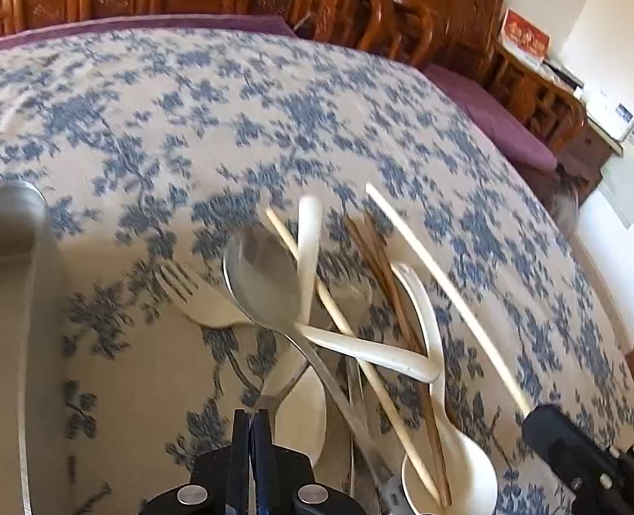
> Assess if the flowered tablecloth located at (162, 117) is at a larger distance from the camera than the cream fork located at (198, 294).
Yes
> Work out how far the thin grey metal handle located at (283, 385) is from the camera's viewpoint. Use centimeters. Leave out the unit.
17.5
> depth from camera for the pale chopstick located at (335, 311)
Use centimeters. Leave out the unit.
20.4
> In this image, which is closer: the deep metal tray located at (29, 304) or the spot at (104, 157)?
deep metal tray located at (29, 304)
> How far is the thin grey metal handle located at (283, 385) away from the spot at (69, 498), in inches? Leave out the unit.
4.5
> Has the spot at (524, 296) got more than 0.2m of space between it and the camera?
Yes
